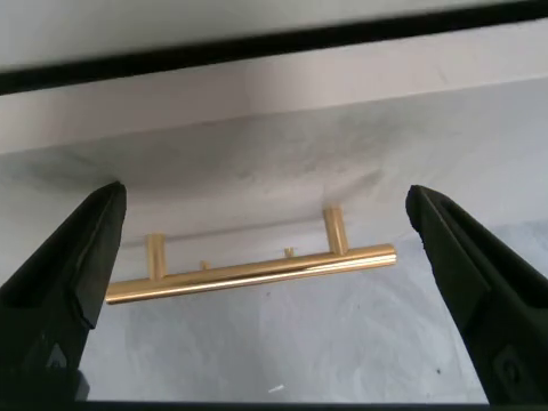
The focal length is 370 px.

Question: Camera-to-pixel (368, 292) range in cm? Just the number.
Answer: 64.9

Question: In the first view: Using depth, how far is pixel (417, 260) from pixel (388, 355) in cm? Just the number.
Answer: 16.7

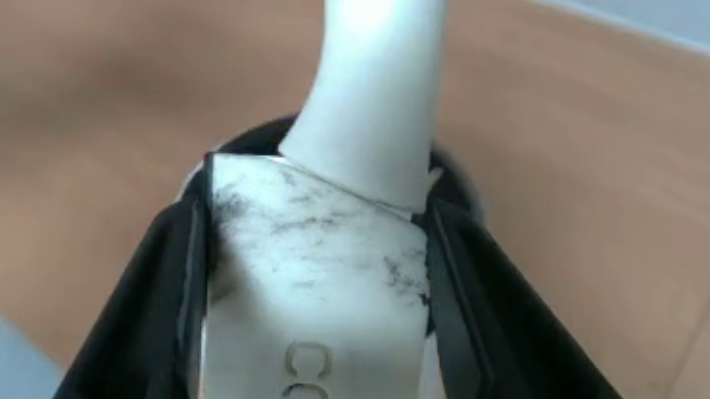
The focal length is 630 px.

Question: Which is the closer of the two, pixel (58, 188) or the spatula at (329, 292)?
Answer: spatula at (329, 292)

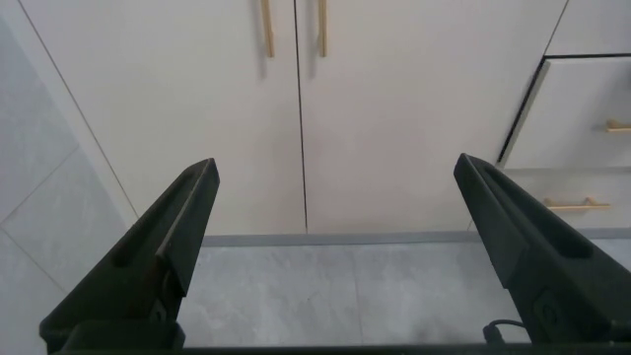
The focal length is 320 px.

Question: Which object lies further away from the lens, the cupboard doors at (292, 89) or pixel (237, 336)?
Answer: pixel (237, 336)

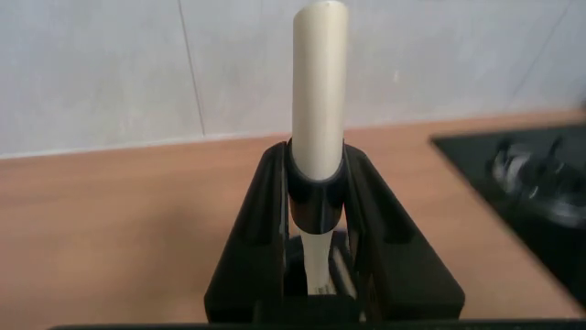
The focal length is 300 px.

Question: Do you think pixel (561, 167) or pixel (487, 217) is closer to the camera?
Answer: pixel (487, 217)

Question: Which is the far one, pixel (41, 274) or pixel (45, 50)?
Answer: pixel (45, 50)

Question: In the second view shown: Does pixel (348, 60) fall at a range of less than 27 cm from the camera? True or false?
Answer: true

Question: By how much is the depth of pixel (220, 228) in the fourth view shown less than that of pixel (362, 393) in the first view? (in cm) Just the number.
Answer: 14.4

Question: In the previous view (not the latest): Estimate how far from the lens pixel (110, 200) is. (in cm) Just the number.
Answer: 68.7

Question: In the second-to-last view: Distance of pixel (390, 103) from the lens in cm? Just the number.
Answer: 58.0

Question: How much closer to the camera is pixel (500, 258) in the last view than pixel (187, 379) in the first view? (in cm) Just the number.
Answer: 11.2

